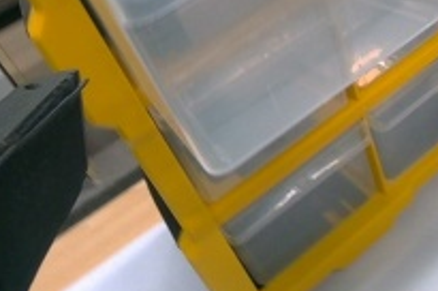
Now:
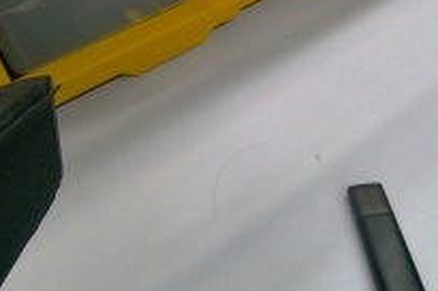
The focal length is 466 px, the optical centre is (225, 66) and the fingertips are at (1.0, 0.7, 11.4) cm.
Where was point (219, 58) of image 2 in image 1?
[407, 242]
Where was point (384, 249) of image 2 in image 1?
out of view
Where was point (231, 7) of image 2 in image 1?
[408, 195]
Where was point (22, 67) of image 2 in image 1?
[263, 279]
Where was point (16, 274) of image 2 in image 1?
out of view
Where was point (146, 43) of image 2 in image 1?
[348, 243]
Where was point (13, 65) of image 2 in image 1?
[258, 280]
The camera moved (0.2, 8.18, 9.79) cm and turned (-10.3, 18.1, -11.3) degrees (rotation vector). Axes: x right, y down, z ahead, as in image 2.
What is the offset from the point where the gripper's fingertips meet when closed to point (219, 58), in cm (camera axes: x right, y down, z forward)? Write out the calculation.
Same point in image 1: (407, 242)
Lens distortion: small
Without the rotation = (407, 242) rotated by (10.3, -18.1, 11.3) degrees = (221, 159)
Disparity in y = 159 - 58 = 101 px
Pixels from centre = 159 - 66 = 93 px
Depth = (focal length · move down - pixels from centre · move ahead) / disparity = (466 · 8.18 - 93 · 9.79) / 101 = (3811.88 - 910.47) / 101 = 2901.41 / 101 = 28.7 cm
Right of the camera = (x - centre x) · depth / focal length = (219 - 225) · 28.7 / 466 = -0.4 cm
Down from the camera = (y - centre y) · depth / focal length = (58 - 66) · 28.7 / 466 = -0.5 cm
From the fingertips = (right, down, depth) - fingertips = (-0.4, -0.5, 28.7) - (1.0, 0.7, 11.4) = (-1.4, -1.2, 17.3) cm
If I closed now, would that point be between the fingertips? no
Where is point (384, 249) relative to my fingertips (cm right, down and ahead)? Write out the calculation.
Same point in image 1: out of view, so can't triangulate
Depth ≈ 19.0 cm
Right of the camera = (x - centre x) · depth / focal length = (384 - 225) · 19.0 / 466 = 6.5 cm
Down from the camera = (y - centre y) · depth / focal length = (249 - 66) · 19.0 / 466 = 7.5 cm
From the fingertips = (right, down, depth) - fingertips = (6.5, 7.5, 19.0) - (1.0, 0.7, 11.4) = (5.5, 6.8, 7.6) cm
If I closed now, would that point be between the fingertips? no
